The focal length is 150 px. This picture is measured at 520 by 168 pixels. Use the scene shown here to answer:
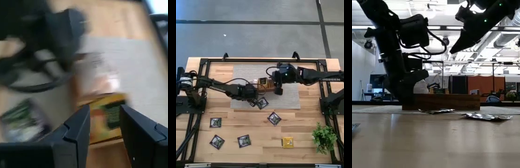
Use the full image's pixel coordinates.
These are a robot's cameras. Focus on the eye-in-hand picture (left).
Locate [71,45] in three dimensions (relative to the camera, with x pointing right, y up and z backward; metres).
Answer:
(-0.015, 0.048, -0.188)

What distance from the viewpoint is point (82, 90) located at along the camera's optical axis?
10.31 inches

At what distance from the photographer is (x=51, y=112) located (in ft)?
0.926

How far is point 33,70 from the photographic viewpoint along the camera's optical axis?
232 mm

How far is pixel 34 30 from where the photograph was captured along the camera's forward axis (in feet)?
0.641

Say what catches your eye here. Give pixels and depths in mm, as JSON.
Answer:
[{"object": "yellow sachet", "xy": [107, 118], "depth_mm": 238}]

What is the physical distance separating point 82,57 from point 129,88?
0.134 meters

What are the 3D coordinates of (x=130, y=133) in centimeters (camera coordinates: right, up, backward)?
(2.6, -2.7, -8.3)

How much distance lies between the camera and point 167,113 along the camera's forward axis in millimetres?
320

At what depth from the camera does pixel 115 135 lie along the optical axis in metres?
0.228

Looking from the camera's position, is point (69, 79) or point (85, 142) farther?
point (69, 79)

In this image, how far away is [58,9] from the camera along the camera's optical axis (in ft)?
1.407

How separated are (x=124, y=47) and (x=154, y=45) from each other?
0.319 ft

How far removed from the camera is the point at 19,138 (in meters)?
0.253

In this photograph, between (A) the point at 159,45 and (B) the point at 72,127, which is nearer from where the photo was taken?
(B) the point at 72,127

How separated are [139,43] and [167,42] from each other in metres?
0.079

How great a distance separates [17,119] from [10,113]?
1.6 centimetres

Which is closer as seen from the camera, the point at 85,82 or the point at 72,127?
the point at 72,127
